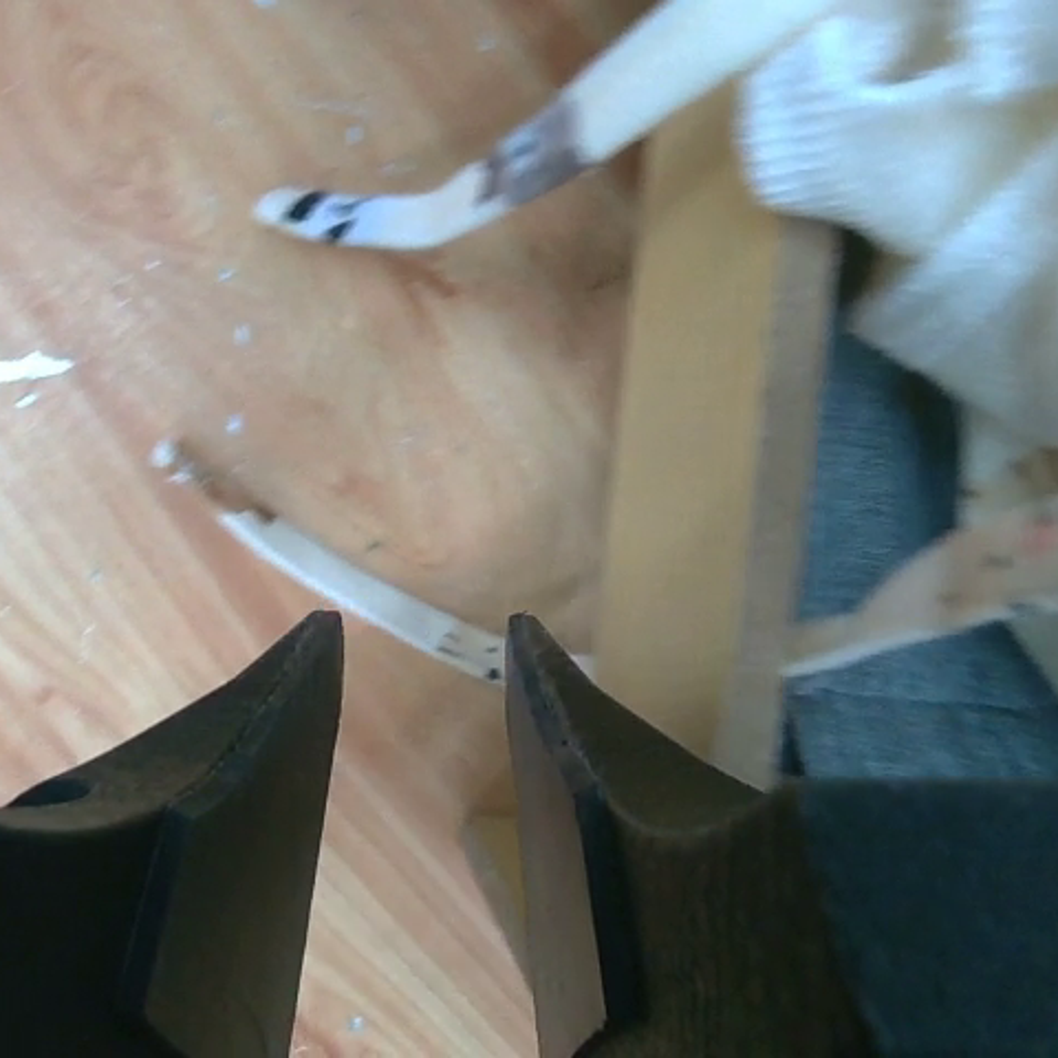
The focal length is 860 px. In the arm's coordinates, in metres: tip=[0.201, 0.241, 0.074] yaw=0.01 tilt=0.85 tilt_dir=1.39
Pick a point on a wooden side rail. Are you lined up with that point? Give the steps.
Wooden side rail: at (708, 441)
Spot straight below the gripper: (378, 593)
Offset right in the image ≈ 0.041 m
Offset up in the image ≈ 0.033 m
Image right, in the arm's axes = (cos(yaw), sin(yaw)) = (cos(0.01), sin(0.01)) = (1.000, 0.010)
Image up, in the arm's axes = (-sin(yaw), cos(yaw)) = (-0.010, 1.000)
Move = offset right × image right + offset up × image up = 0.041 × (1.000, 0.010) + 0.033 × (-0.010, 1.000) = (0.041, 0.033) m
New position = tip + move = (0.201, 0.241) + (0.041, 0.033) = (0.242, 0.274) m
Distance to move = √(0.041² + 0.033²) = 0.053 m
Lined up (within 0.02 m)? 0.053 ≥ 0.02, so no
